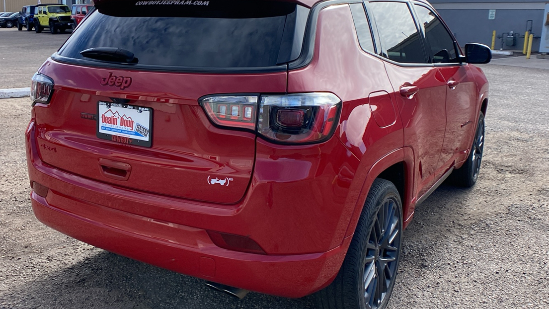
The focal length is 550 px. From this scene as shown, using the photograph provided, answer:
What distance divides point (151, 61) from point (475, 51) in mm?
2815

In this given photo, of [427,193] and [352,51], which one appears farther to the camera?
[427,193]

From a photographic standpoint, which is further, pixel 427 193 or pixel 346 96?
pixel 427 193

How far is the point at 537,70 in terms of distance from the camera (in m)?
17.3

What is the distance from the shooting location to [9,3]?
7662 centimetres

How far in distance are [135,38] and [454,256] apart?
2.54m

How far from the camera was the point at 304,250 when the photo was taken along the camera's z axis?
90.8 inches

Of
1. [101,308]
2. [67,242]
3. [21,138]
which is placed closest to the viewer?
[101,308]

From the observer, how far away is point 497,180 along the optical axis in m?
5.51

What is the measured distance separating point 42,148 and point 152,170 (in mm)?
815

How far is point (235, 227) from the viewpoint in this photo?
2241mm

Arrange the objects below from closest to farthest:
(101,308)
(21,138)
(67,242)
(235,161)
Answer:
(235,161), (101,308), (67,242), (21,138)

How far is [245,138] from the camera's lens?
2.20m

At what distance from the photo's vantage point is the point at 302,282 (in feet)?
7.71

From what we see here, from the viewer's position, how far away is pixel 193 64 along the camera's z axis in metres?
2.37

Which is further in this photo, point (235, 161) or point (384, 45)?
point (384, 45)

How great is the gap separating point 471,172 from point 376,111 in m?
2.84

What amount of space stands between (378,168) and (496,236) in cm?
200

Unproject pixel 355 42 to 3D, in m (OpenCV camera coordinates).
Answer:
(0.40, -0.55, 2.69)

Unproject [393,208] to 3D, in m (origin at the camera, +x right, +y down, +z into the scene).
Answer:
(0.64, 0.29, 2.96)

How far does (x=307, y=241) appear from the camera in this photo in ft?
7.55

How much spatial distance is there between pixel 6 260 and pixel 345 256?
2.23 metres

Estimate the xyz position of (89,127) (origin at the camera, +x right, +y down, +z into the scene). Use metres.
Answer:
(-0.88, -0.13, 2.59)
